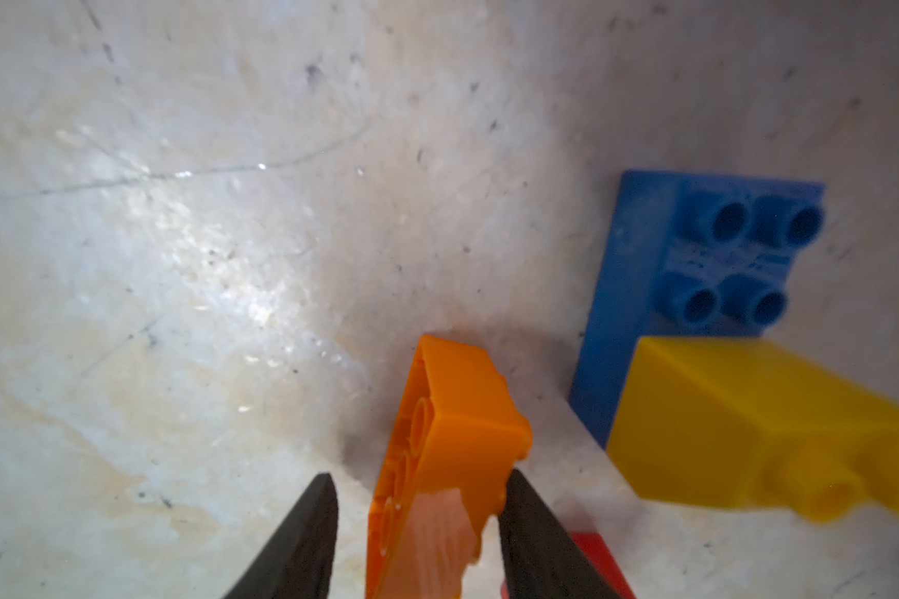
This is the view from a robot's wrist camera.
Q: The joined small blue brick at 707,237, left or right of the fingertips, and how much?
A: right: 5.7 cm
